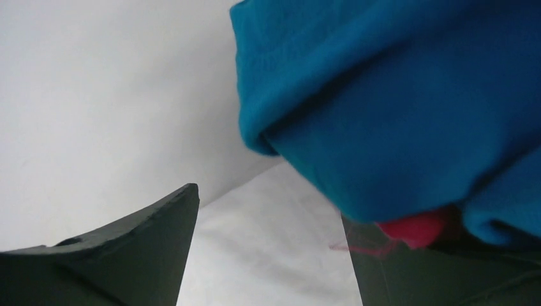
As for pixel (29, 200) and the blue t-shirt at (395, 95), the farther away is pixel (29, 200).
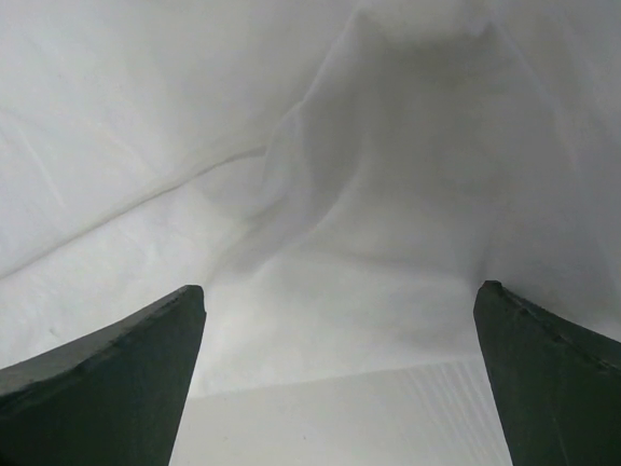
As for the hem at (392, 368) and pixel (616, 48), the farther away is the hem at (392, 368).
